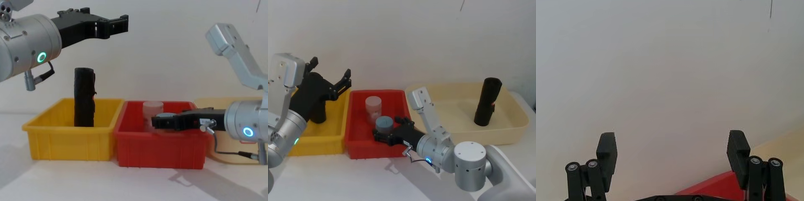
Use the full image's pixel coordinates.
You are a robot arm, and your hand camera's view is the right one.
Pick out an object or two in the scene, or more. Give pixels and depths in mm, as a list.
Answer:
- wall (652, 38): 442 mm

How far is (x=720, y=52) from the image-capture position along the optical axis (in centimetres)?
51.1

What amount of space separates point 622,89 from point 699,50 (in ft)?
0.532

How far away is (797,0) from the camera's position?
56.5cm

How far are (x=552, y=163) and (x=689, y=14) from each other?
33.7cm

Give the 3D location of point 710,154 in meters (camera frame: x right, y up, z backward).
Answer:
(0.086, -0.116, -0.550)

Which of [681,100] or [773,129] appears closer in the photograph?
[681,100]

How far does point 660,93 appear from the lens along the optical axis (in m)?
0.472

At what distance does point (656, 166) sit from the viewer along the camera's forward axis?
0.491 meters

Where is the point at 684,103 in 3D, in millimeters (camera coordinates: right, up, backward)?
(27, -6, -499)

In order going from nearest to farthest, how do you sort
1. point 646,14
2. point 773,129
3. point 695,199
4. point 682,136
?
point 695,199 < point 646,14 < point 682,136 < point 773,129

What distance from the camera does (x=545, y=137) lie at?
0.396 m

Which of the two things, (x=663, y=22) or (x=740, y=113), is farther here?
(x=740, y=113)

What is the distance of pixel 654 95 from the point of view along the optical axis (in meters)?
0.467

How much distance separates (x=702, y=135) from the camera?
1.745 feet

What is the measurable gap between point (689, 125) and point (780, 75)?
0.819 ft

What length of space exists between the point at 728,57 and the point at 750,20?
0.083 metres

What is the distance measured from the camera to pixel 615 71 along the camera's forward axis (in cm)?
42.7
